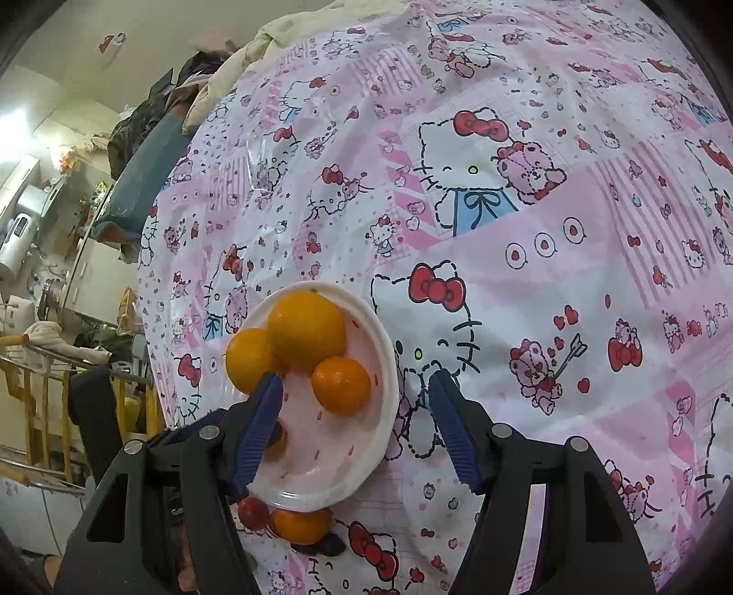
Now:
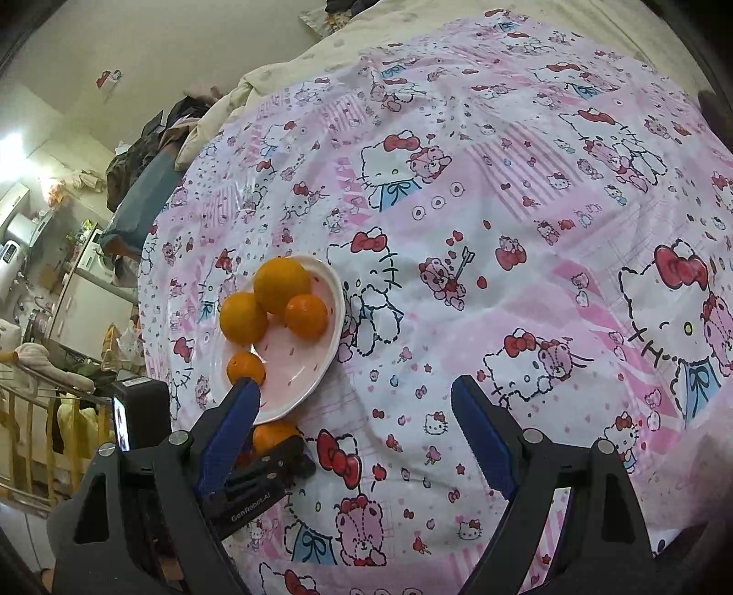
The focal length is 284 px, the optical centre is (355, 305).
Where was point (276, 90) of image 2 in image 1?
[299, 41]
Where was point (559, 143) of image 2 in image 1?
[696, 193]
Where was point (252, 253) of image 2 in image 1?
[266, 260]
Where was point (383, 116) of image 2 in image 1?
[448, 82]
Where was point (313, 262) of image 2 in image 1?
[351, 299]
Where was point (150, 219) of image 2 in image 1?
[149, 199]
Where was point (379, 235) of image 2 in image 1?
[453, 279]
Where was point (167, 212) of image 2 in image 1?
[169, 190]
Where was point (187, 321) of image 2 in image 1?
[191, 335]
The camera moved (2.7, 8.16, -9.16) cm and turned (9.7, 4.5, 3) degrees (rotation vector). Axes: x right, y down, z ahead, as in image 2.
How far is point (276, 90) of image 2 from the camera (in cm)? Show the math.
Same point in image 1: (299, 41)
Lens distortion: too large to triangulate
Depth ≈ 61.4 cm
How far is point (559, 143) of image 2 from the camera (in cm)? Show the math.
Same point in image 1: (696, 193)
Lens distortion: too large to triangulate
Depth ≈ 19.1 cm
